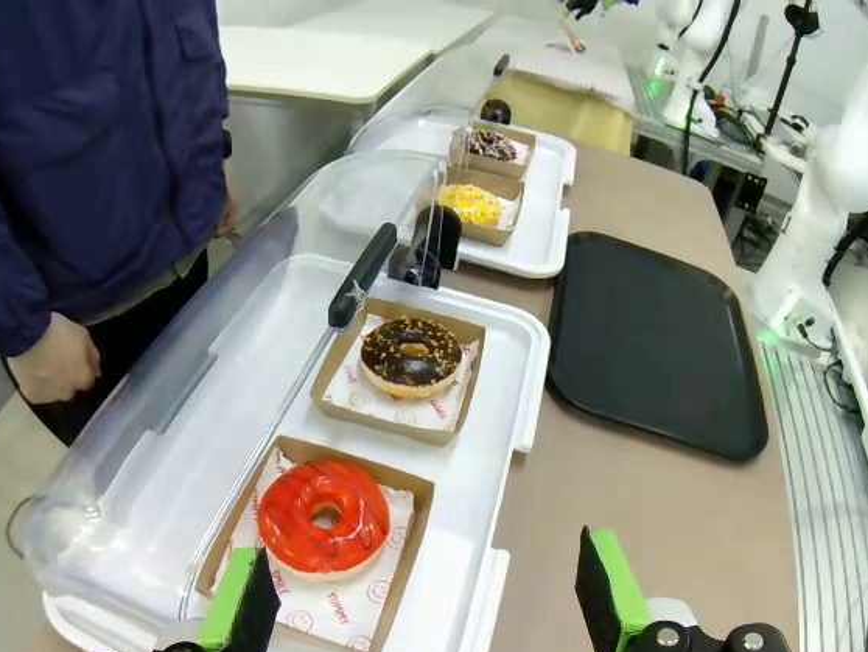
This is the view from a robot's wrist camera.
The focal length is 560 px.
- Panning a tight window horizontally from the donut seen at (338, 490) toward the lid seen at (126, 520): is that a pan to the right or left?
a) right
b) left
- b
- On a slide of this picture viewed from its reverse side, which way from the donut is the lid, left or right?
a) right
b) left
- a
